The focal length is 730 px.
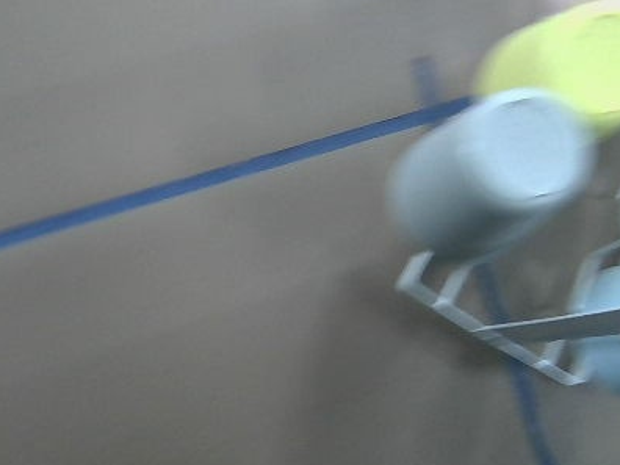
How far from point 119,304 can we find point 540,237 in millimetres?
271

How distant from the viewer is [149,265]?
0.443 metres

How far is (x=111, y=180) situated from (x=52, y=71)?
0.078 metres

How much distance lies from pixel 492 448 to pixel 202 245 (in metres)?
0.225

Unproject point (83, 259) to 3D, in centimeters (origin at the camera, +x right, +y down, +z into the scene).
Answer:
(-13.7, 1.6, 43.9)

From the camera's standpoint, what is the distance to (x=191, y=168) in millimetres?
461

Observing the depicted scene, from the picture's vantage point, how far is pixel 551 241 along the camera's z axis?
1.611 feet

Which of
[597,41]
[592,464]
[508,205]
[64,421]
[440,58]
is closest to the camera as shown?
[508,205]

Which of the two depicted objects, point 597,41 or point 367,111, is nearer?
point 597,41

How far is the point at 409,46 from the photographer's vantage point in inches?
19.66

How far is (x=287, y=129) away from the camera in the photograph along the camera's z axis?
0.476 m

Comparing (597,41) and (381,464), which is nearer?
(597,41)

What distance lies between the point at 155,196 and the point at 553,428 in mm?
290

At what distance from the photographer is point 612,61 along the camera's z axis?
38.8cm

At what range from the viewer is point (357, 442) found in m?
0.444

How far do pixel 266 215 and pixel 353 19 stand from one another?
0.147m

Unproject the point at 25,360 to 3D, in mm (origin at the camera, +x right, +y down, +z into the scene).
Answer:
(-168, 76, 420)

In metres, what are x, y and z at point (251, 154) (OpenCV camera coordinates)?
(-0.037, -0.049, 0.467)

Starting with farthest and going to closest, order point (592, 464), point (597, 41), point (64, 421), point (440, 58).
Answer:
point (440, 58) > point (592, 464) > point (64, 421) > point (597, 41)

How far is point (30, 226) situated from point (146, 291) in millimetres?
79

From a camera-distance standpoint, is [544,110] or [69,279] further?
[69,279]

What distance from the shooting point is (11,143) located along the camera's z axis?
444 millimetres

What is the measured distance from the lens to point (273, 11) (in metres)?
0.489
